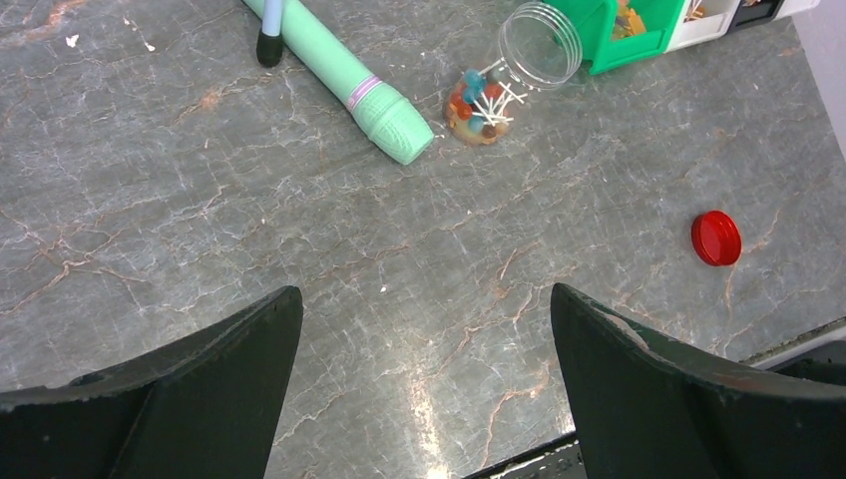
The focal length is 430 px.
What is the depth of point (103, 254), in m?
0.287
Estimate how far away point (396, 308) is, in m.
0.350
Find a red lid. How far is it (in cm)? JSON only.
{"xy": [714, 234], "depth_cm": 48.9}
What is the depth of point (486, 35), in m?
0.441
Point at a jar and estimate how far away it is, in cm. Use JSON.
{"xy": [530, 60], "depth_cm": 31.1}
